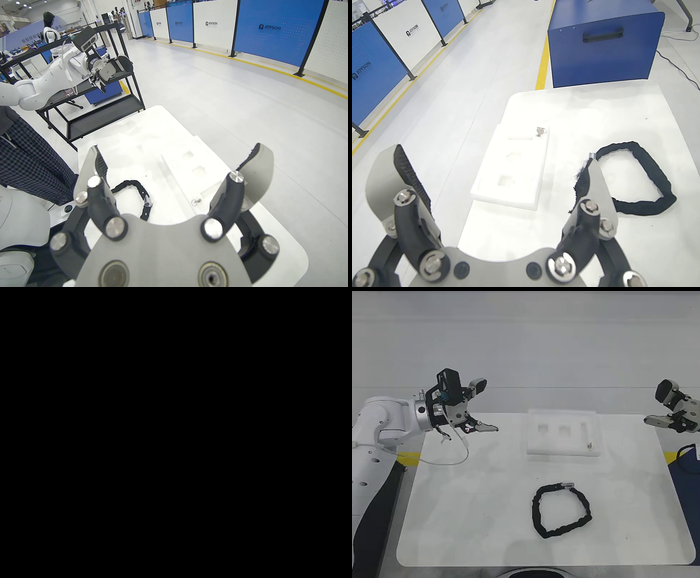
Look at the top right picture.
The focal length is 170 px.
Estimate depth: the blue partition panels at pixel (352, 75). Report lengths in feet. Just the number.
6.6
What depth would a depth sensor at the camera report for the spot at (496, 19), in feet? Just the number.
13.4
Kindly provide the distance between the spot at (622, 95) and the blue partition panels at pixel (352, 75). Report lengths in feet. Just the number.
10.6
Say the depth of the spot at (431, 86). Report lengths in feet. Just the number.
8.4
